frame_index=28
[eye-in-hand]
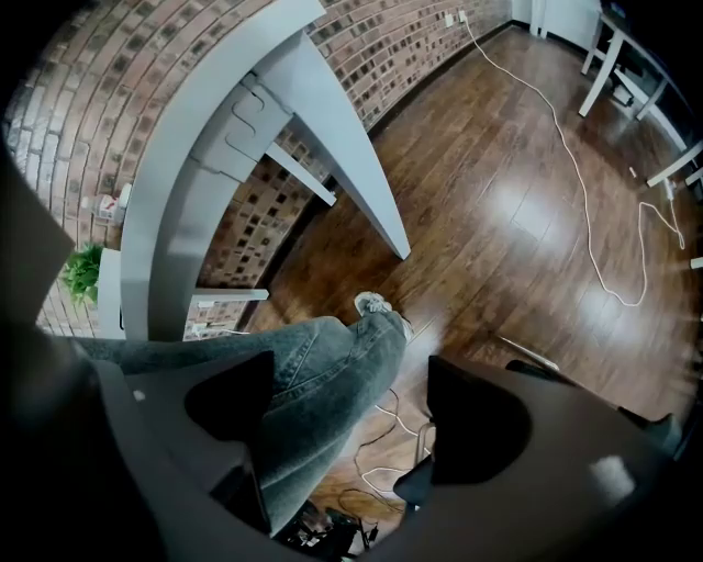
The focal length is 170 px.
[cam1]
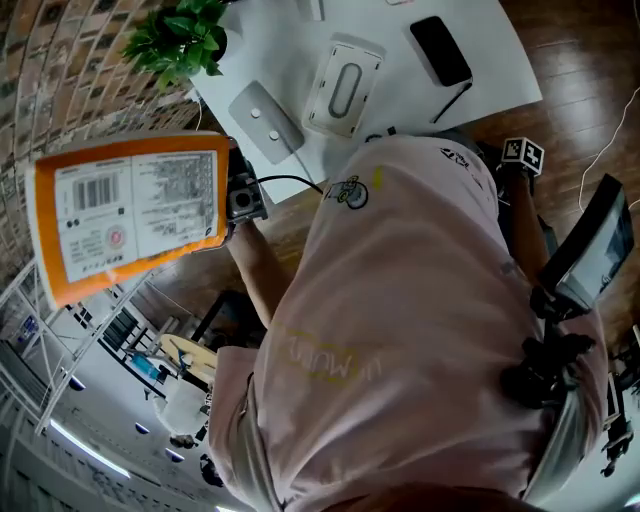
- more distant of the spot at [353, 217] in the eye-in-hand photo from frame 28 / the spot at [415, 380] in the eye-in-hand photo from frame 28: The spot at [353, 217] in the eye-in-hand photo from frame 28.
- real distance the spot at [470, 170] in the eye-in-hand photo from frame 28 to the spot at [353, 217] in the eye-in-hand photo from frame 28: 49 centimeters.
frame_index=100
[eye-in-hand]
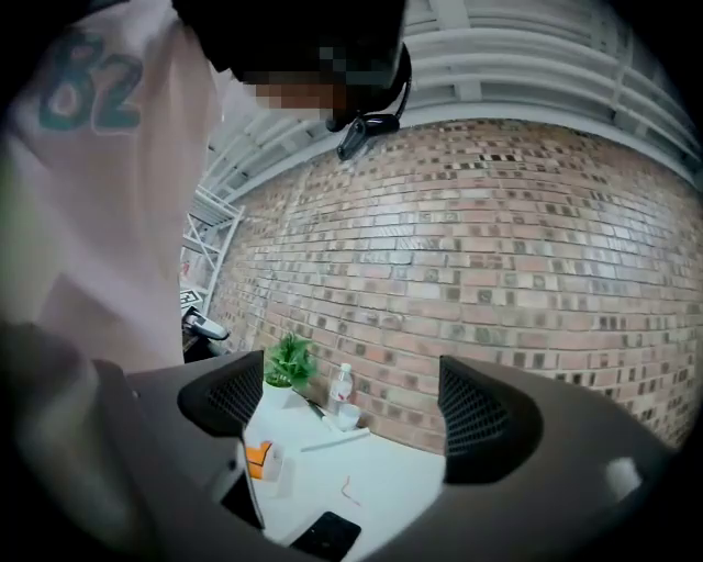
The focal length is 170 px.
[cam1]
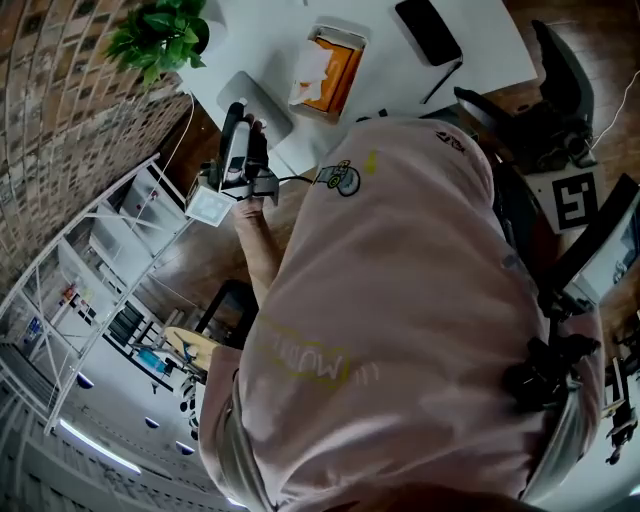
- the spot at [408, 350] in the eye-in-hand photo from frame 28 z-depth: 54 centimeters.
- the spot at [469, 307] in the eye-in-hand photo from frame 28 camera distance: 46 centimeters.
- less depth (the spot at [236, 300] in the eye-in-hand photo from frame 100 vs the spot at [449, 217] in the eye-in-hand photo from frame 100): The spot at [449, 217] in the eye-in-hand photo from frame 100.
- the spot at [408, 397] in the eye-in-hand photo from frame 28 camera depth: 52 centimeters.
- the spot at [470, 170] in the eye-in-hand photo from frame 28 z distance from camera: 47 centimeters.
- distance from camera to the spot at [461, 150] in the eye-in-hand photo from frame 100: 59 centimeters.
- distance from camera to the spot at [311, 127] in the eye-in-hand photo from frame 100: 131 centimeters.
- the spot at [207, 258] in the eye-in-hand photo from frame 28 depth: 53 centimeters.
